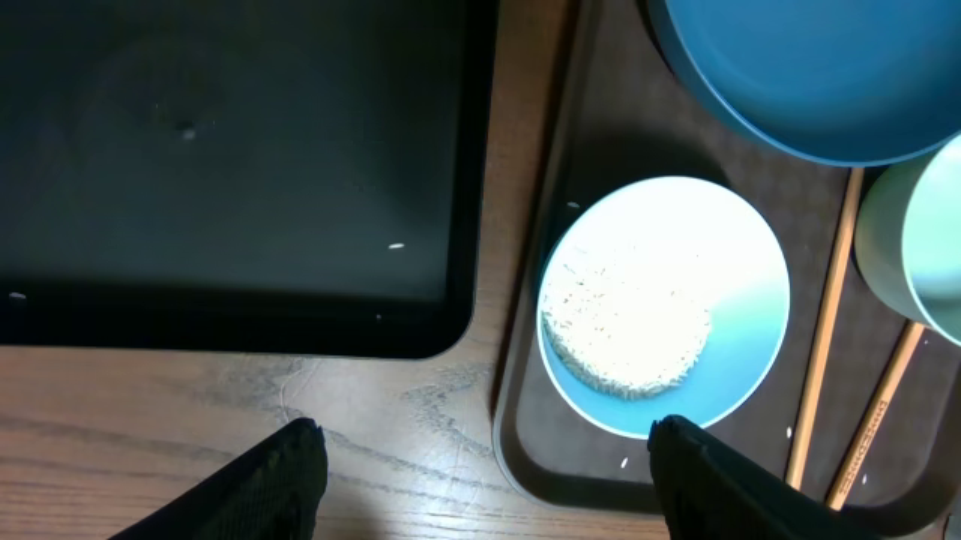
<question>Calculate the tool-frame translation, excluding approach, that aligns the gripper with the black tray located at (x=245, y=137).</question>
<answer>It's 11 centimetres to the left and 3 centimetres up.</answer>
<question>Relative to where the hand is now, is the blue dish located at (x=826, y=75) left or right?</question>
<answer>That's right.</answer>
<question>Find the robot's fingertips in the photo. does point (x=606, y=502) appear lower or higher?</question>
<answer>Point (x=606, y=502) is lower in the photo.</answer>
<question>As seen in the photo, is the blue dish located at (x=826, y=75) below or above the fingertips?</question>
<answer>In the photo, the blue dish located at (x=826, y=75) is above the fingertips.</answer>
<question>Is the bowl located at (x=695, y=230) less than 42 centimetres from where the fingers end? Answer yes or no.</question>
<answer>Yes</answer>
